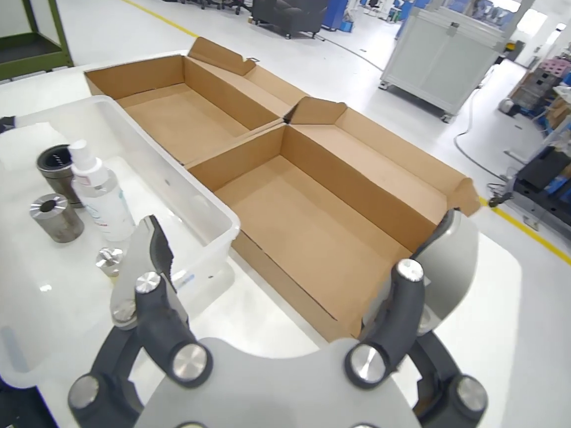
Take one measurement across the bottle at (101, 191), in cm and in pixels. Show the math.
Real span: about 4.0 cm
Endpoints: (82, 203), (117, 181)
Span in the image = sqrt((117 - 82)^2 + (203 - 181)^2) = 41 px
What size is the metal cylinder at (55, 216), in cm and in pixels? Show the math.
Real span: about 6.1 cm
Endpoints: (40, 197), (74, 239)
Span in the image = sqrt((74 - 40)^2 + (239 - 197)^2) = 54 px
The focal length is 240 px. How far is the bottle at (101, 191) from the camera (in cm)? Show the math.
Depth = focal length * real span / span in the image = 240 * 4.0 / 41 = 23.4 cm
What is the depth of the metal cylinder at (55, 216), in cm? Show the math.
Depth = focal length * real span / span in the image = 240 * 6.1 / 54 = 27.1 cm
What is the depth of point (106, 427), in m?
0.06
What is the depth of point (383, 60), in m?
3.35
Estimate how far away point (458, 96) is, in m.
2.09
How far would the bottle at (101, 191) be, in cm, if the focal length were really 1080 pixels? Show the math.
Depth = focal length * real span / span in the image = 1080 * 4.0 / 41 = 105.4 cm
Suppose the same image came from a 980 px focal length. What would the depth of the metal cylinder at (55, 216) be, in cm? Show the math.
Depth = focal length * real span / span in the image = 980 * 6.1 / 54 = 110.7 cm
